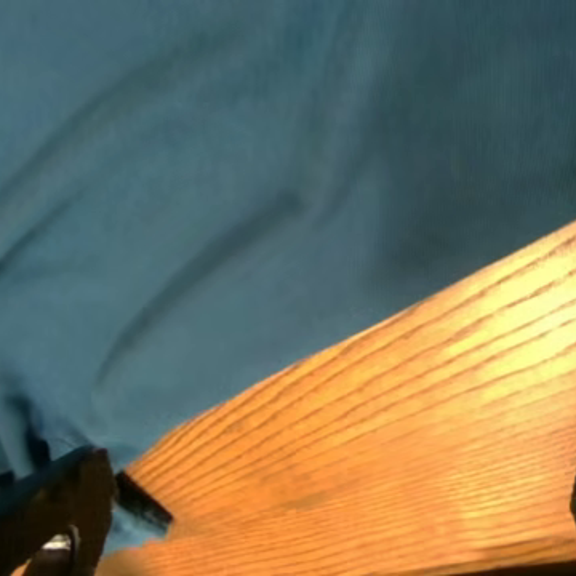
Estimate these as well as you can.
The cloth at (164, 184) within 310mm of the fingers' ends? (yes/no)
yes
